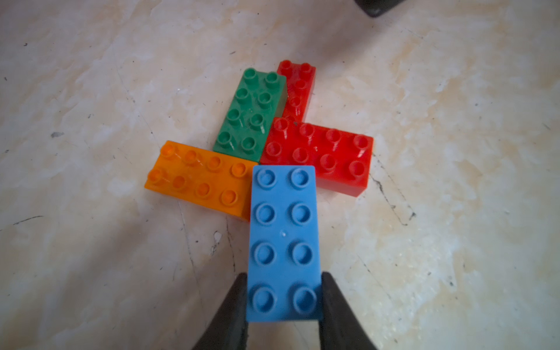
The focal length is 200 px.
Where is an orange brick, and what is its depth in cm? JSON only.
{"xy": [197, 179], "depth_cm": 11.4}
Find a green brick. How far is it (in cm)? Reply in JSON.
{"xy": [250, 115], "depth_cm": 12.6}
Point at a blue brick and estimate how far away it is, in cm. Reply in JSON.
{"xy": [283, 230], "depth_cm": 8.6}
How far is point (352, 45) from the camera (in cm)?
19.2
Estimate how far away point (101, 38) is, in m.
0.223
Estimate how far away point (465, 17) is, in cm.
19.3
